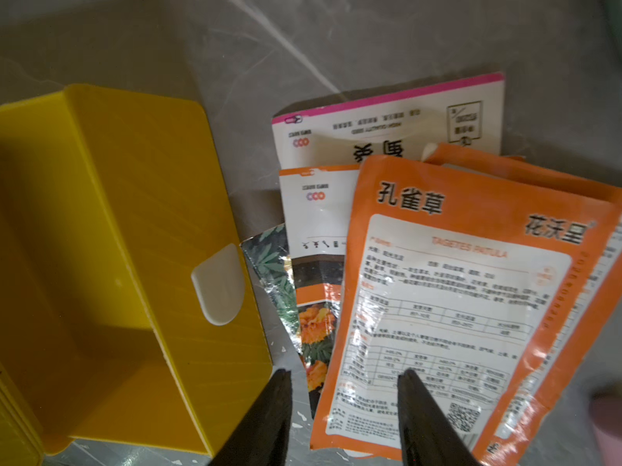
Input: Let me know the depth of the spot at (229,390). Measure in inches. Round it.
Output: 7 in
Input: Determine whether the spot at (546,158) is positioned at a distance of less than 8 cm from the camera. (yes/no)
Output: No
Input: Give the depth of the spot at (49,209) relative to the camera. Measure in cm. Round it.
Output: 21 cm
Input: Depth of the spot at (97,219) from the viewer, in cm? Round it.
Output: 20 cm
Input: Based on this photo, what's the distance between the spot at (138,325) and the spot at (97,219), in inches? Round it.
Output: 3 in
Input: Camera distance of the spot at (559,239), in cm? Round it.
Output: 11 cm
